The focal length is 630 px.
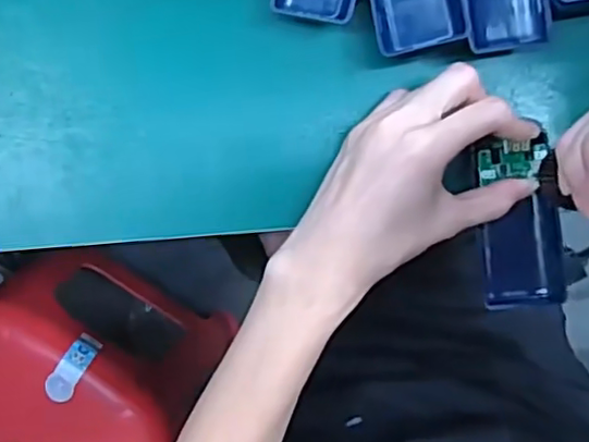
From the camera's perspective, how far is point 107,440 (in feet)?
2.244

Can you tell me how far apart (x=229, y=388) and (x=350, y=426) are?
145 mm

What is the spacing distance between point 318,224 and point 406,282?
0.602 ft

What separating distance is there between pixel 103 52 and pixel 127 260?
77.7 cm

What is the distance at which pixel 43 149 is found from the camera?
15.22 inches

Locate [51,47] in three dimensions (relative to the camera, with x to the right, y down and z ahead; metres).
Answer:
(-0.154, -0.111, 0.380)

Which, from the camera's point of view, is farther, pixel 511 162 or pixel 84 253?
pixel 84 253

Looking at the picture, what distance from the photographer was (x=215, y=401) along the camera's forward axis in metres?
0.380

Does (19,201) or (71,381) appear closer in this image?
(19,201)

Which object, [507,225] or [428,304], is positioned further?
[428,304]

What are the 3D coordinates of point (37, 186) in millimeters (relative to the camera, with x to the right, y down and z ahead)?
(-165, -22, 388)

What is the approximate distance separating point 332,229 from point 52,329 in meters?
0.463

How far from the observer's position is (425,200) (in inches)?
13.58

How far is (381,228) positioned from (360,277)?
0.091ft

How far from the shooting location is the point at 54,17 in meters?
0.377

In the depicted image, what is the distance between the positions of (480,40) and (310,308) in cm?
17.5

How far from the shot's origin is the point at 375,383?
1.673 feet

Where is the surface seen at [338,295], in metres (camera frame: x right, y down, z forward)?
(0.021, 0.039, 0.349)

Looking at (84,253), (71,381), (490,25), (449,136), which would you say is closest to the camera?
(449,136)

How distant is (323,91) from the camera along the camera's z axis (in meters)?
0.398

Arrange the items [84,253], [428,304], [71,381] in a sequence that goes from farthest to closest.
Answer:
[84,253] → [71,381] → [428,304]

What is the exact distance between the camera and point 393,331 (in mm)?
517

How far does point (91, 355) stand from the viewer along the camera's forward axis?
698 millimetres
